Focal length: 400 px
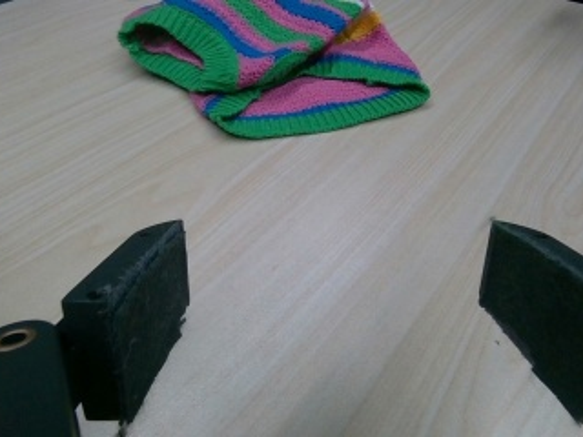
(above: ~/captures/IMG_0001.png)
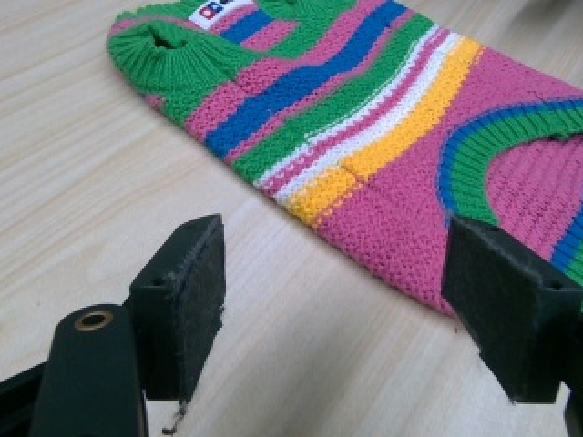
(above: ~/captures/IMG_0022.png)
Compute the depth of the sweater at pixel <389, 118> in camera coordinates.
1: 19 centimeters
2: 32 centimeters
1

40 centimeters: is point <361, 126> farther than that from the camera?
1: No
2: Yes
1

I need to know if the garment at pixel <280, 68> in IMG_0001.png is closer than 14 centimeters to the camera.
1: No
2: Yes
1

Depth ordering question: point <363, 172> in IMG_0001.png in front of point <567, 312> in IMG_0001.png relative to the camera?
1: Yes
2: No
2

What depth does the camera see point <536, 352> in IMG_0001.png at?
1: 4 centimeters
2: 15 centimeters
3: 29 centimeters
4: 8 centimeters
4

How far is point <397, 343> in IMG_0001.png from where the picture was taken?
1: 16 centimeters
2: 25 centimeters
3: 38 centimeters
1

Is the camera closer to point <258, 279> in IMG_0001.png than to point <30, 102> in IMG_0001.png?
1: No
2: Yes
2

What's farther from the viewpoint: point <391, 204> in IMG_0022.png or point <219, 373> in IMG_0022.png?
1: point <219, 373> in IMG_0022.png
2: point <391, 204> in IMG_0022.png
2

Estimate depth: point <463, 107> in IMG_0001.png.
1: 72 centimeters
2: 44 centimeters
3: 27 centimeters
3

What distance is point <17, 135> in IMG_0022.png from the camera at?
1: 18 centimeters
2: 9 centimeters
1

